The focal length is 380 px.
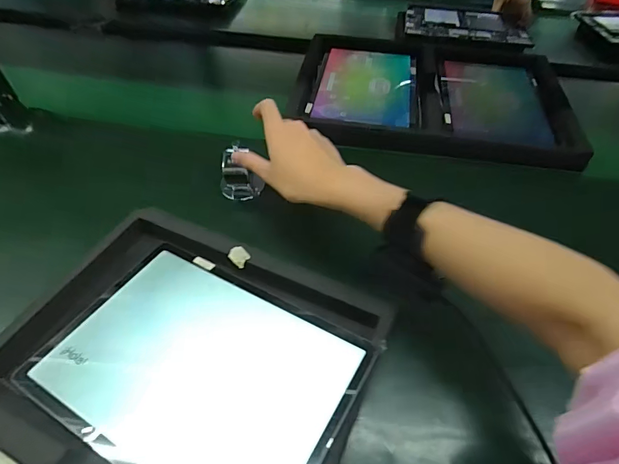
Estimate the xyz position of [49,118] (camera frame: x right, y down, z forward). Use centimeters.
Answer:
(-39.4, -17.4, 62.9)

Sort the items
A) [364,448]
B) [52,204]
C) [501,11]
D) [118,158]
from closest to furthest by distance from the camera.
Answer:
1. [364,448]
2. [52,204]
3. [118,158]
4. [501,11]

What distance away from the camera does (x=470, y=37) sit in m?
0.783

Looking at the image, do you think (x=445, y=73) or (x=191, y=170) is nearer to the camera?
(x=445, y=73)

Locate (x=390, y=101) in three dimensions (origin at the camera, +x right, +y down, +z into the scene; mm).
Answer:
(133, -213, 609)

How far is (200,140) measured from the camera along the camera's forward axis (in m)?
0.778

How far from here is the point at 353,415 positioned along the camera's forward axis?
12.52 inches

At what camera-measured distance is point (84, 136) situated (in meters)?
0.674

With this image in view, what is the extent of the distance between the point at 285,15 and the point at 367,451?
91.3 centimetres

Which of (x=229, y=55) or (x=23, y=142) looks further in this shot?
(x=229, y=55)

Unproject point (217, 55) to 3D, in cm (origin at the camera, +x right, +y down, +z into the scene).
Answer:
(-28.3, -55.3, 122.6)

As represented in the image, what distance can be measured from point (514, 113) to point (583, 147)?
4.94 inches

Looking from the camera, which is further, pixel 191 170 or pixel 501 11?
pixel 501 11

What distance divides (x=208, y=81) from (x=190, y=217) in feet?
2.208

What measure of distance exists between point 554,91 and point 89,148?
0.806 metres

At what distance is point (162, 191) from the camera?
2.507 feet

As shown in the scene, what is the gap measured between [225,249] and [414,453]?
250 millimetres

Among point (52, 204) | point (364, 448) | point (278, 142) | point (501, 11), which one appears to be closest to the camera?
point (364, 448)

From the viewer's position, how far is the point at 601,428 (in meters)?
0.161

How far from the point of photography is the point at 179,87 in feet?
4.224

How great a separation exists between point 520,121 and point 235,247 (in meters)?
0.490

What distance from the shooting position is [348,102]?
60.9cm

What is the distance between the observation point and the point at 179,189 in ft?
2.542
